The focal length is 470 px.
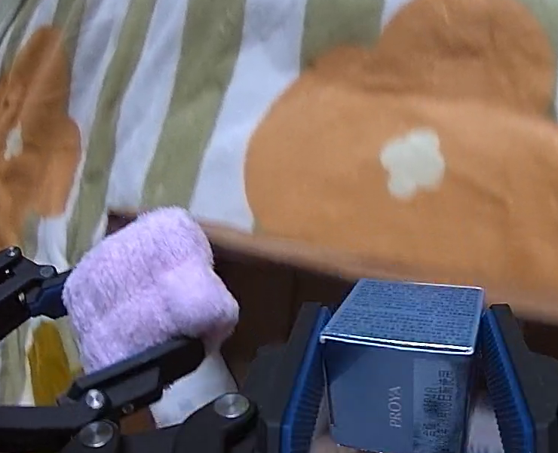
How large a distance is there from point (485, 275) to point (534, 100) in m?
0.121

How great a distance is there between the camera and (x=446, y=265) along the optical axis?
26.4cm

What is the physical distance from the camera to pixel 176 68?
0.436m

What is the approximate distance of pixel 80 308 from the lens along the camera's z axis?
0.590 feet

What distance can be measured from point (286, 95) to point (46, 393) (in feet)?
1.408

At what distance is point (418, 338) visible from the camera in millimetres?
99

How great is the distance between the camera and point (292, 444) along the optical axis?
7.6 cm

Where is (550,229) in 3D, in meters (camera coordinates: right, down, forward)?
(0.154, 0.003, 0.233)

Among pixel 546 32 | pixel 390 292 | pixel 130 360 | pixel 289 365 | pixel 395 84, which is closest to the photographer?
pixel 289 365

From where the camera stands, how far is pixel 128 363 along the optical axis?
161 millimetres

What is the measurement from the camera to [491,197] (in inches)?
10.12

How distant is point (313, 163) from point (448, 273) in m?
0.129

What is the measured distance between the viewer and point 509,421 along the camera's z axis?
7.5 cm

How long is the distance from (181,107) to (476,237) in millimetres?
300

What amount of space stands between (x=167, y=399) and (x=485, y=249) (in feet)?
0.763

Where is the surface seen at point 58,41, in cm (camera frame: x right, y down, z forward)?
(-29.4, -22.1, 50.7)

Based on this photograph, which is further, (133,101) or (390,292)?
(133,101)

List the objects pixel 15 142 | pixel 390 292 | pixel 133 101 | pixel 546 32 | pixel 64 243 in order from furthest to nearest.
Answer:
1. pixel 15 142
2. pixel 64 243
3. pixel 133 101
4. pixel 546 32
5. pixel 390 292

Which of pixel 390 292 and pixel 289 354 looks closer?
pixel 289 354

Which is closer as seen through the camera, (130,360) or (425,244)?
(130,360)

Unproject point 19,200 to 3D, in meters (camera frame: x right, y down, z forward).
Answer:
(-0.352, -0.029, 0.548)

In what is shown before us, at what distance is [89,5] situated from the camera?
0.488 metres

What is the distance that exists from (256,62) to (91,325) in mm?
292
